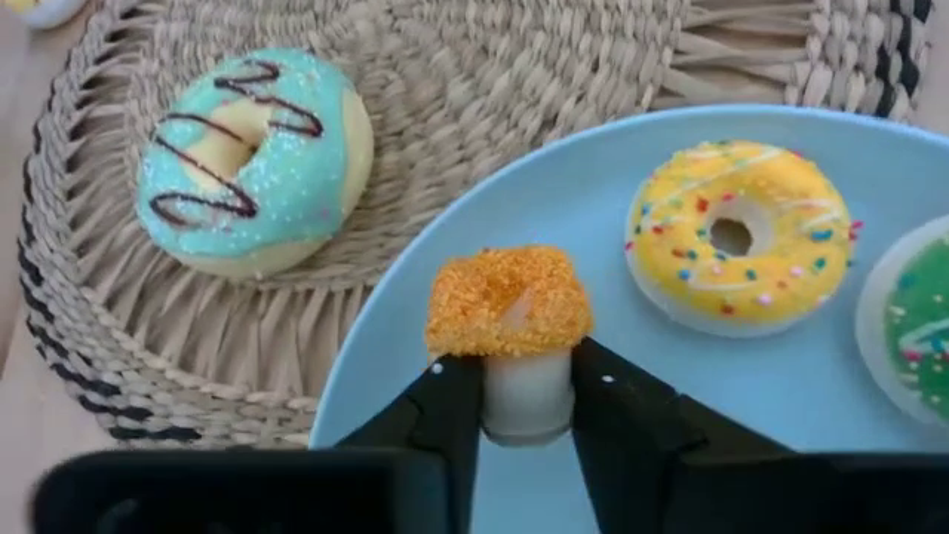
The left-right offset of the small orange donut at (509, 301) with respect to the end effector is 5 millimeters to the left.
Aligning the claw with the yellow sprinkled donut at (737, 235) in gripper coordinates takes 48 millimeters to the right and 26 millimeters up.
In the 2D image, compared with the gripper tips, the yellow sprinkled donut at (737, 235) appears higher.
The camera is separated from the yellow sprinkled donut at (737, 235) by 110 millimeters.
